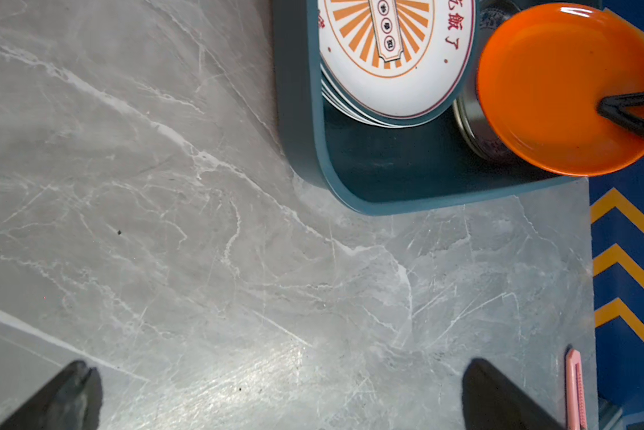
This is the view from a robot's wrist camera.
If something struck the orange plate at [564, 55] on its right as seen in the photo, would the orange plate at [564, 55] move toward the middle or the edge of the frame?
the middle

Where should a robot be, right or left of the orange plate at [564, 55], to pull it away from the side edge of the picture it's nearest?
left

